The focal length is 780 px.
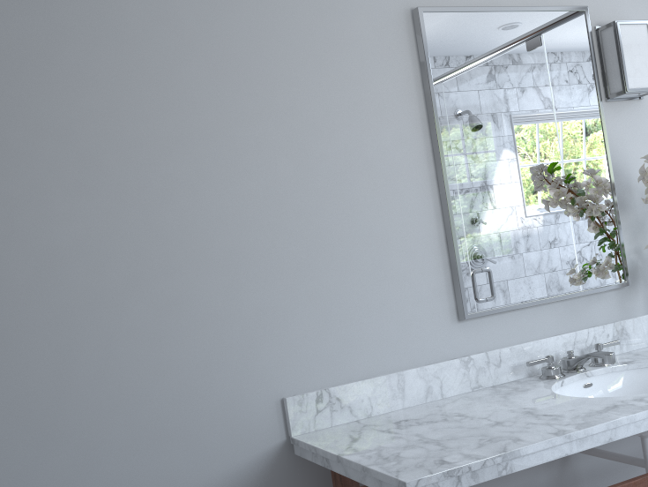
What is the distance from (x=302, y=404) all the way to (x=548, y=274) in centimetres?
95

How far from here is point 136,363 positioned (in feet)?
6.60

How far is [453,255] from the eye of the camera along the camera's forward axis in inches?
95.2

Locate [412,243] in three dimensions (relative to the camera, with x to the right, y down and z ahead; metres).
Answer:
(0.27, 0.00, 2.38)

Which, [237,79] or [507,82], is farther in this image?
[507,82]

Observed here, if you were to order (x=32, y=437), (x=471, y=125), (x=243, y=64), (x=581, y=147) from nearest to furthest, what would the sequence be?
(x=32, y=437) < (x=243, y=64) < (x=471, y=125) < (x=581, y=147)

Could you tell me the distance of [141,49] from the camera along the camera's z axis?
208 centimetres

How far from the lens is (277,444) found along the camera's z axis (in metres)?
2.16

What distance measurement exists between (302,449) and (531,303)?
0.91 meters

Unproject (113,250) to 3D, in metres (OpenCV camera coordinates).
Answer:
(-0.54, 0.02, 2.01)

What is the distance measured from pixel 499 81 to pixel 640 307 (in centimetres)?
95

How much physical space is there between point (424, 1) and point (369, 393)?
123 centimetres

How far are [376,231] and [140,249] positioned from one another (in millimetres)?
705

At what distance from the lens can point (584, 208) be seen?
264 centimetres

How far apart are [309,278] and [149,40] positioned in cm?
78

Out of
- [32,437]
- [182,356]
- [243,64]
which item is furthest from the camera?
[243,64]

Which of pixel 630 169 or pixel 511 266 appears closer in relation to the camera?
pixel 511 266

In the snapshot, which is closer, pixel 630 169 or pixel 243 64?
pixel 243 64

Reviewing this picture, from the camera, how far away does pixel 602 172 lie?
269 centimetres

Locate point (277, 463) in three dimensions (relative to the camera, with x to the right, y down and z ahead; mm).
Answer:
(-129, 608, 2150)

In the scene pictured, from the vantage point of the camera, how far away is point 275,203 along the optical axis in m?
2.21

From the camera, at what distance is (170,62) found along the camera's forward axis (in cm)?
211

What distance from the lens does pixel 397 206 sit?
2.37m
